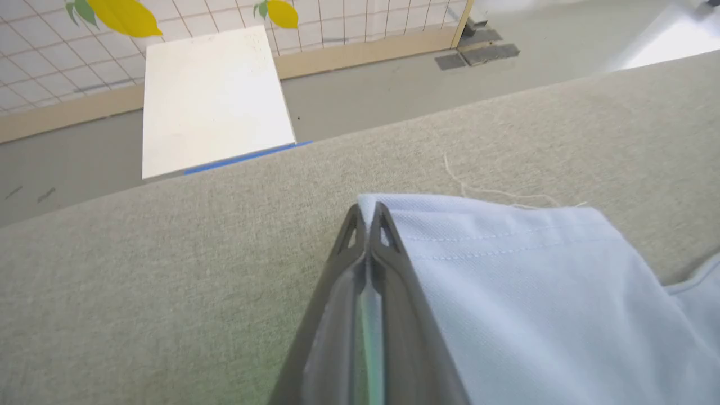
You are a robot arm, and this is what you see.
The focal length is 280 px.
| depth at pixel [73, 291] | 12.2 cm |
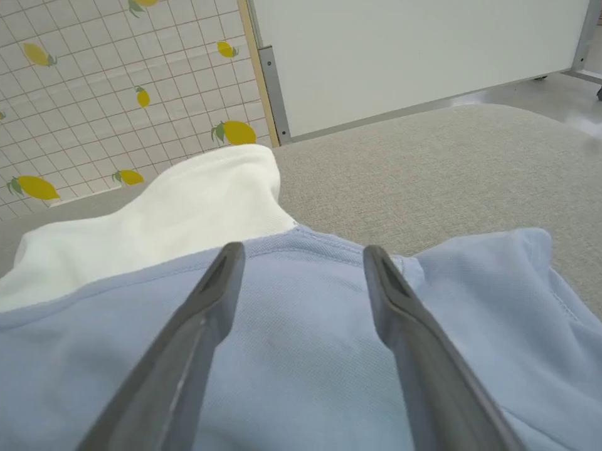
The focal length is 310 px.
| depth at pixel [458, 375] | 6.2 cm |
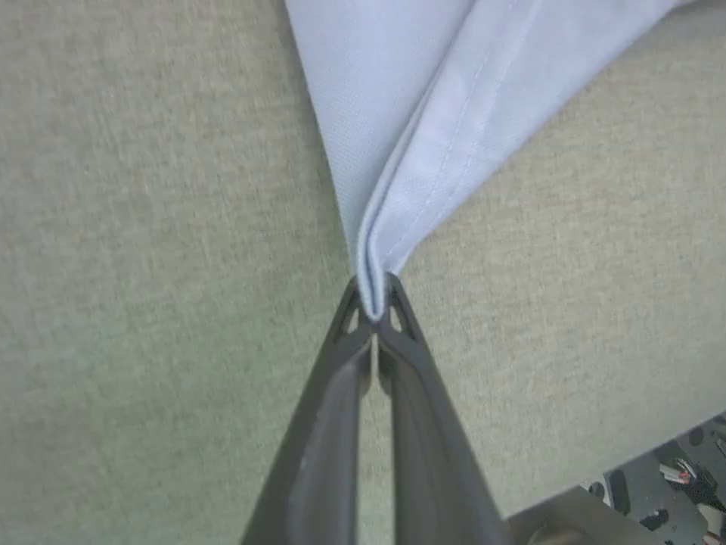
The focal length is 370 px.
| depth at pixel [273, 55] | 11.5 cm |
